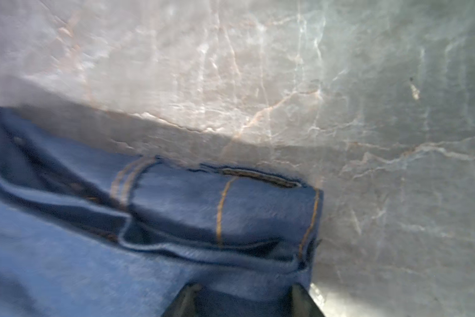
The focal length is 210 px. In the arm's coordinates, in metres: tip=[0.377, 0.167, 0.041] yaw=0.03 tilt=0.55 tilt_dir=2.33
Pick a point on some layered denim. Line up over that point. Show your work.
Layered denim: at (71, 256)
Going straight down, the gripper lands at: (238, 297)
Gap right in the image ≈ -0.091 m
Gap up in the image ≈ 0.010 m
Image right, in the arm's axes = (cos(yaw), sin(yaw)) = (cos(0.03), sin(0.03)) = (1.000, 0.030)
Image up, in the arm's axes = (-sin(yaw), cos(yaw)) = (-0.030, 1.000)
Move = gap right * image right + gap up * image up = -0.091 * (1.000, 0.030) + 0.010 * (-0.030, 1.000) = (-0.091, 0.007) m
Target = tip + move = (0.377, 0.167) + (-0.091, 0.007) = (0.286, 0.174) m
Length of the move = sqrt((-0.091)^2 + 0.007^2) = 0.091 m
Already lined up (within 0.02 m)? 0.091 >= 0.02, so no
